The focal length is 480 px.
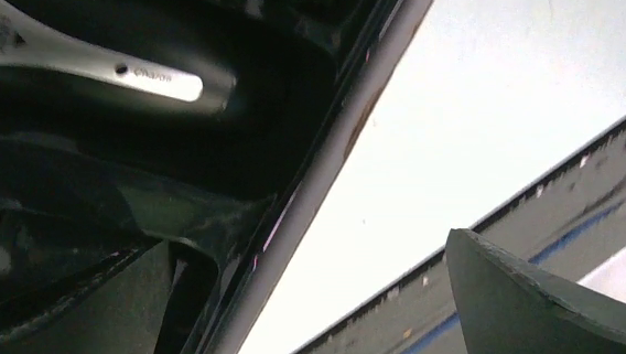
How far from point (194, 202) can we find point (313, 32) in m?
0.064

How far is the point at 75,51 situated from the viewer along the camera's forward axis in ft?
0.386

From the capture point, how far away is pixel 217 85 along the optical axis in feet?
0.441

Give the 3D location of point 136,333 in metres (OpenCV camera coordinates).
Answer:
(-0.043, 0.038, 0.116)

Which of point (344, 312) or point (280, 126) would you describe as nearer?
point (280, 126)

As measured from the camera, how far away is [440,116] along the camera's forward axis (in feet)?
0.696

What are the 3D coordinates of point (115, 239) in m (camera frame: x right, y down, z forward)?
(-0.059, 0.019, 0.140)

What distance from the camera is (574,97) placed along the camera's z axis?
0.244 meters

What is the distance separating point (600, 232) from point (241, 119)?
0.955 feet

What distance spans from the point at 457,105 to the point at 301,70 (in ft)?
0.309

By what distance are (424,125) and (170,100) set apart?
12.0 centimetres

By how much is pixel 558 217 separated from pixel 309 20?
0.739 ft

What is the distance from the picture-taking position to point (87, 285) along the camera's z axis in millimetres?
96

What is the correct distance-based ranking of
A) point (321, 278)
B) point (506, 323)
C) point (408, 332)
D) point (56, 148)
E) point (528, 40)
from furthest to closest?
point (408, 332) → point (321, 278) → point (528, 40) → point (56, 148) → point (506, 323)

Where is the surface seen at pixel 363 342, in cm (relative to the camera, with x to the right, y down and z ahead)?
(2.9, 9.7, 27.9)

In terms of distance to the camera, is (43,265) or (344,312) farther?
(344,312)

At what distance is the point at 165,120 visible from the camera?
13.4 cm

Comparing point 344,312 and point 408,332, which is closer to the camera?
point 344,312

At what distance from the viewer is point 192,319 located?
0.157m

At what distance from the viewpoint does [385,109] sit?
0.197m

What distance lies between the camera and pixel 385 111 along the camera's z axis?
0.650 feet

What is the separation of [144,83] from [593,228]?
0.310 metres

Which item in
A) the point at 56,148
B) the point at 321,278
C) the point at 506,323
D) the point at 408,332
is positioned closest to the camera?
the point at 506,323
